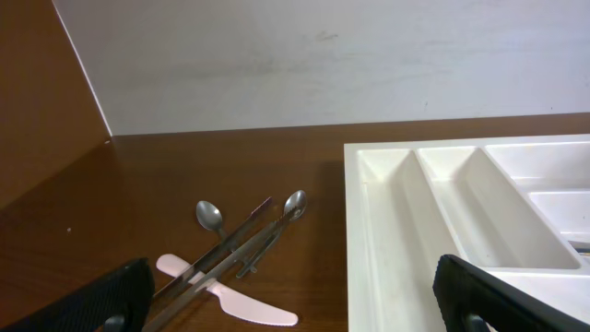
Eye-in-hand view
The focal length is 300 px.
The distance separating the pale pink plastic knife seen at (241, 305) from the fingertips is 0.208 m.
